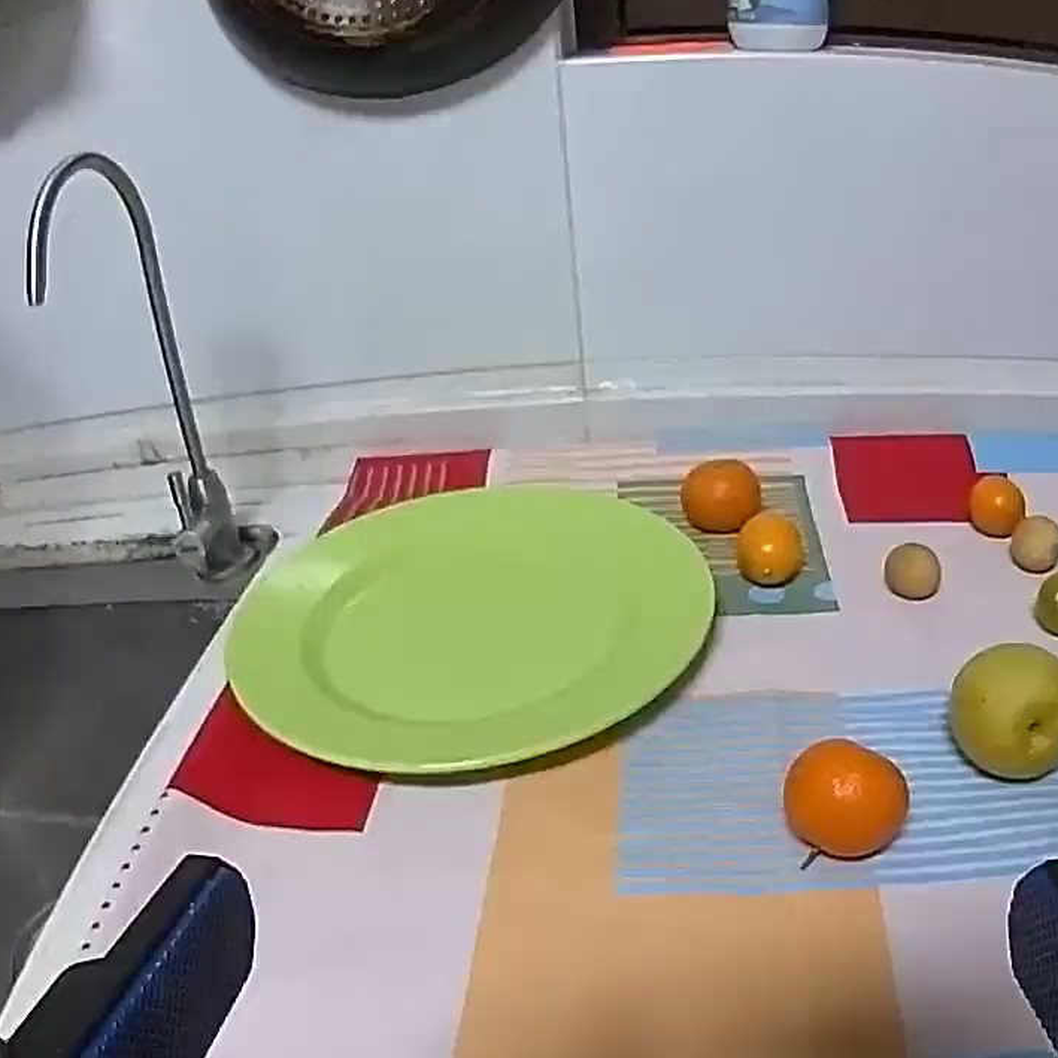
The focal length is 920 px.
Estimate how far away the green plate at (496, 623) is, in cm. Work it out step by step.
Real size ~ 21.6 cm
Opposite edges: (229, 673), (712, 586)
Apparent size = sqrt((712 - 229)**2 + (673 - 586)**2) = 491 px
Depth = focal length * real size / apparent size = 920 * 21.6 / 491 = 40.5 cm
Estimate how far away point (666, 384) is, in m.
0.553
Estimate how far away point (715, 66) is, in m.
0.447
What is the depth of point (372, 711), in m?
0.363
